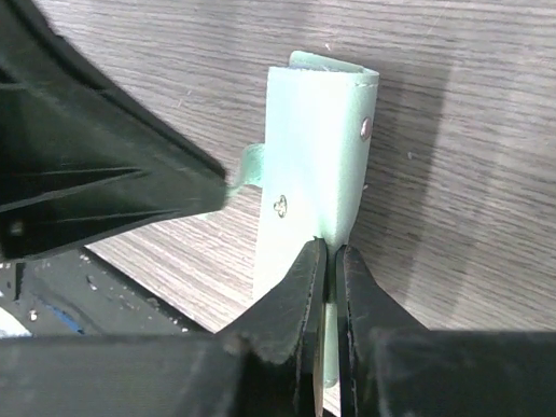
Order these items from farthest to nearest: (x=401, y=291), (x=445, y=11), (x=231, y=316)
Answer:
(x=231, y=316), (x=401, y=291), (x=445, y=11)

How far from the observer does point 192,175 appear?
180 mm

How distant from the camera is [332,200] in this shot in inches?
5.35

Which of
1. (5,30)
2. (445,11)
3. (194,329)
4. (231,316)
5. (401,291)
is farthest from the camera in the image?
(194,329)

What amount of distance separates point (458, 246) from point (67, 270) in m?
0.30

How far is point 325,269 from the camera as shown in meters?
0.14

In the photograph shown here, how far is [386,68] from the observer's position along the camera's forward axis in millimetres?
173

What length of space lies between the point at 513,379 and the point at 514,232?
0.13 meters

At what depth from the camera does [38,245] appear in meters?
0.17

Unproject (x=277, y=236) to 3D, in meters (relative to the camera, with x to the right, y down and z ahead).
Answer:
(0.000, 0.010, 0.173)

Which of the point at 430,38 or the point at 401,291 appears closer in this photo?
the point at 430,38

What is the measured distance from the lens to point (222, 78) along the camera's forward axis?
23.3 centimetres

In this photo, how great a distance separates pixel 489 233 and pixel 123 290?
24.4cm

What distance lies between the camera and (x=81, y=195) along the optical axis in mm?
171

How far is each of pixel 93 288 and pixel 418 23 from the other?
0.28 m

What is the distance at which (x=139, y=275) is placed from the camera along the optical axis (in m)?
0.31

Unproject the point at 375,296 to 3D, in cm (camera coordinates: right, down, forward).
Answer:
(2.1, 1.9, 9.8)

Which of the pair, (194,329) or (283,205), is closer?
(283,205)

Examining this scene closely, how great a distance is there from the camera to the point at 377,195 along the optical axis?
0.598 feet

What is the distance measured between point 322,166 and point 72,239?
96 mm

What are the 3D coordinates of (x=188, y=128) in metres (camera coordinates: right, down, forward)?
(-0.047, -0.042, 0.255)

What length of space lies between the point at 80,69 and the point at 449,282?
14.5 cm

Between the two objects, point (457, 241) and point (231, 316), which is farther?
point (231, 316)
